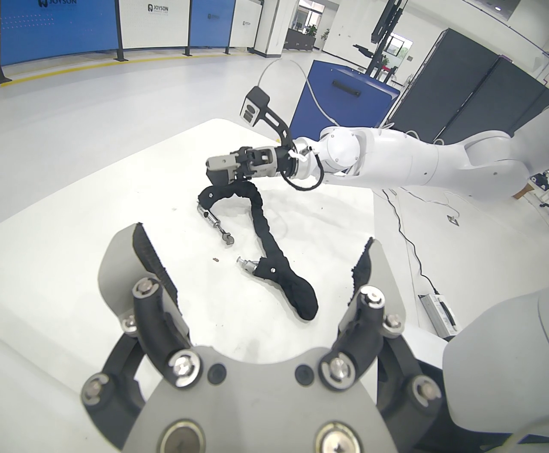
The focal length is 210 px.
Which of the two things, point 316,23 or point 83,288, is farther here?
point 316,23

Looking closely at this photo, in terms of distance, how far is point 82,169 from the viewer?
1.195 meters

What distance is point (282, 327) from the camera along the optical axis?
0.963 ft

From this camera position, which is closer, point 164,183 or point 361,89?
point 164,183

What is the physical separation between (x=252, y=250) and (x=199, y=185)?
0.651 feet

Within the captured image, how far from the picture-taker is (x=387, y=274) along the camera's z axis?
95 millimetres

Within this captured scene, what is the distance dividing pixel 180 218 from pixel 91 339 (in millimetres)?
219

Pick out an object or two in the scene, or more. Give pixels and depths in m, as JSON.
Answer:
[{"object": "blue cabinet", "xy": [343, 98], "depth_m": 0.957}]

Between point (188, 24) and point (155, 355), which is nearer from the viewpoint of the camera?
point (155, 355)

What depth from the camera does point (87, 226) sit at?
315mm

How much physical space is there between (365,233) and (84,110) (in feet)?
7.463

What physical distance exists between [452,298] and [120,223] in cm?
191.9

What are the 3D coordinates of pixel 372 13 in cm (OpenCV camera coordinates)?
(249.8, -489.7, 420.7)

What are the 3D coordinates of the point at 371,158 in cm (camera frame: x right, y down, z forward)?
(19.0, -12.3, 35.2)

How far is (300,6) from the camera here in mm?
4847

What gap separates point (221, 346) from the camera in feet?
0.843

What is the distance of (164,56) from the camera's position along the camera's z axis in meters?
3.150

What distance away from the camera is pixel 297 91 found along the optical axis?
358.7 centimetres
